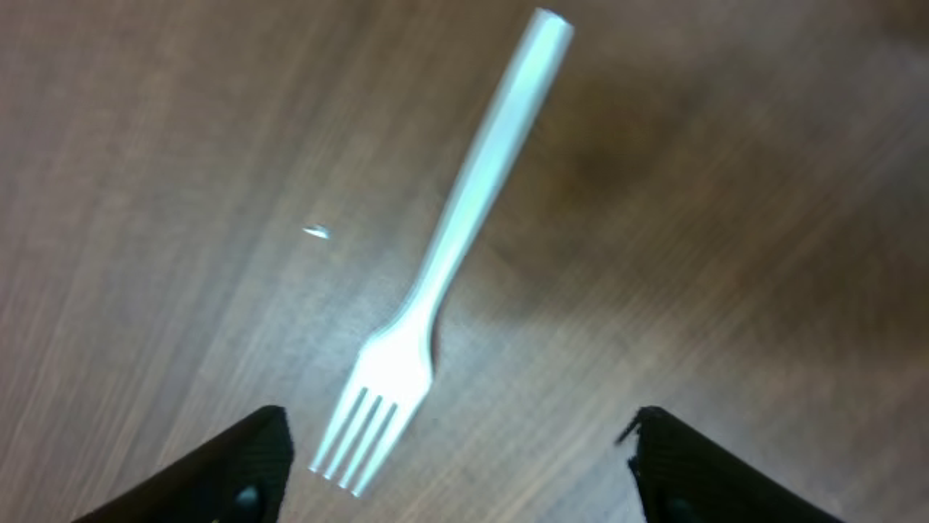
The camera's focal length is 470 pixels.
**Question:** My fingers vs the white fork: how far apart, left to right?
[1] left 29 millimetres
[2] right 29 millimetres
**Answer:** [1] left 29 millimetres

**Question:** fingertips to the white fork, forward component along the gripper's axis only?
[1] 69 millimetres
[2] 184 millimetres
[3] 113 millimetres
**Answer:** [1] 69 millimetres

